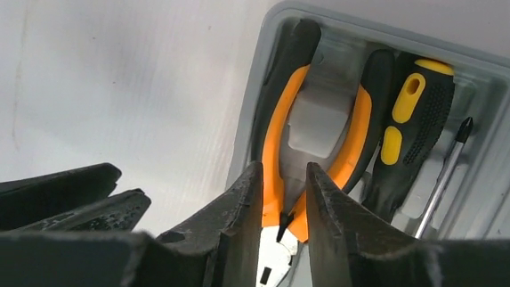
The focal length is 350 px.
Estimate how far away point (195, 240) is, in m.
0.07
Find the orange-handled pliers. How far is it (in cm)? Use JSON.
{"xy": [281, 87], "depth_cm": 15.7}
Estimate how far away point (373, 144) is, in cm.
16.2
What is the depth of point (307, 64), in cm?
15.5
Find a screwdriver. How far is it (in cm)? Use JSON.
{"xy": [416, 119], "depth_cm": 15.1}
